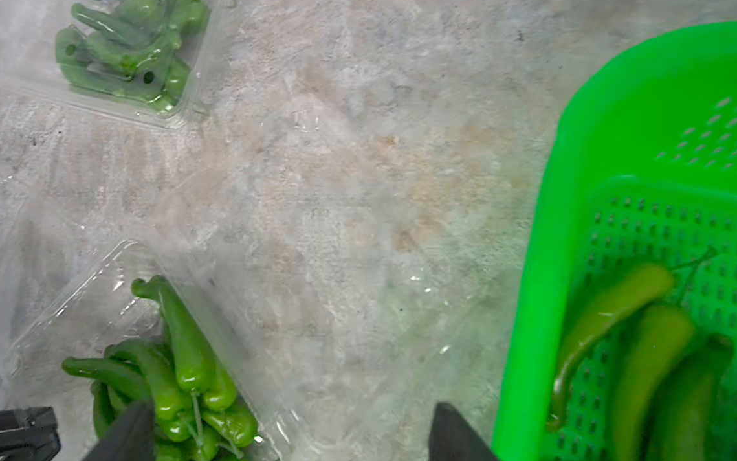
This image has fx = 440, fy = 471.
Prompt: How far from the camera would you say the green perforated basket at (x=645, y=72) is? Reply in plain English.
Response: That's 19.5cm.

Prompt: How much distance separates the camera from the spot at (x=662, y=244)? Reply in plain English.
Response: Roughly 26.9cm from the viewpoint.

Prompt: Compare the depth of the spot at (x=552, y=235) and the spot at (x=217, y=188). Which is farther? Reply in plain English.
Response: The spot at (x=217, y=188) is more distant.

Prompt: Guess how far the spot at (x=151, y=358) is from the lens. Reply in plain English.
Response: Depth: 26.8cm.

Prompt: From where this photo was taken, how far away is the spot at (x=660, y=272)? Reply in plain English.
Response: Approximately 24.6cm.

